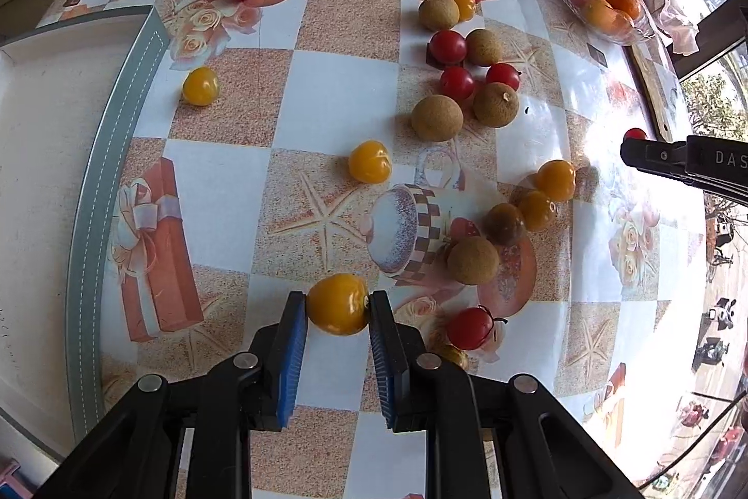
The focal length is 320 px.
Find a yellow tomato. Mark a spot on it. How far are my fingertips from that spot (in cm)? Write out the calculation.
Where the fingertips would meet: pixel (337, 301), depth ≈ 13.1 cm
Yellow tomato: pixel (336, 300), depth ≈ 11.1 cm
Forward = object depth - fingertip depth = 11.1 - 13.1 = -2.0 cm
Right of the fingertips ≈ 0.0 cm
Down from the fingertips ≈ -0.6 cm
Total distance = sqrt(forward^2 + right^2 + down^2) = sqrt((-2.0)^2 + 0.0^2 + (-0.6)^2) = 2.1 cm
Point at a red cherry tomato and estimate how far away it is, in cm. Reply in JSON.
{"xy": [499, 72], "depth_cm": 15.9}
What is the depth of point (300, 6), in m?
0.178
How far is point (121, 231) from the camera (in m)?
0.153
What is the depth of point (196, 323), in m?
0.148
